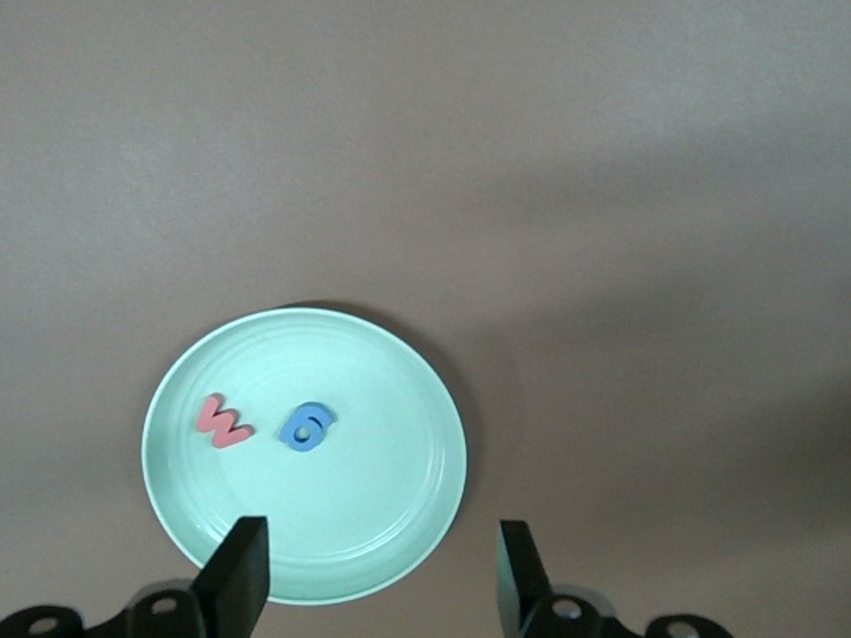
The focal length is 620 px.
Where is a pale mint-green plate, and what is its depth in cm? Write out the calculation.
Pixel: (358, 508)
Endpoints: (158, 386), (451, 521)
Apparent span = √((451 − 158)² + (521 − 386)²) = 323 px
Actual span ≈ 19.9 cm
Distance from the camera = focal length × actual span / apparent span = 620 × 19.9 / 323 = 38.2 cm
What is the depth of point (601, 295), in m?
0.390
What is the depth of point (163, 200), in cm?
36.4
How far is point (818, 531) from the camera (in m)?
0.438
